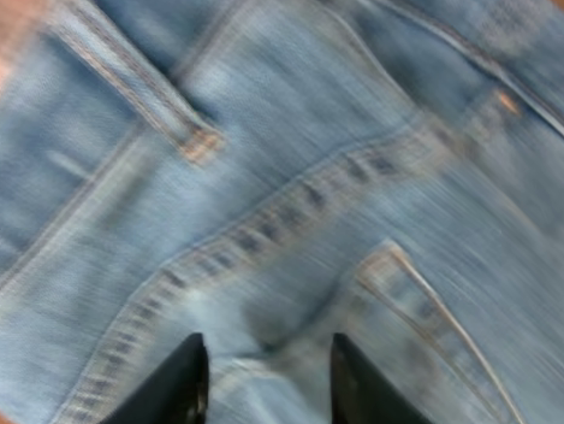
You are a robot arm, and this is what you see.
Find the real distance, not the image one, between point (82, 21) and point (16, 399). I need it in centimetres. No need to be exact. Answer: Approx. 16 centimetres.
Tell me the distance between the camera and point (263, 392). I need it in centimetres. No need to be exact. Answer: Approx. 16 centimetres.
Find the real distance, not the image one, between point (272, 288) and point (349, 333). I need it in centimetres. No need to be exact. Answer: Approx. 4 centimetres.
how far is it point (263, 392) to point (28, 110)
I need it in centimetres. No need to be exact. Answer: Approx. 14 centimetres.
For this image, determine the depth of point (82, 21). I need it in centimetres. No need to be exact. Answer: Approx. 14 centimetres.
the depth at point (16, 399) in centimetres? No need to be exact. Answer: Approx. 16 centimetres.
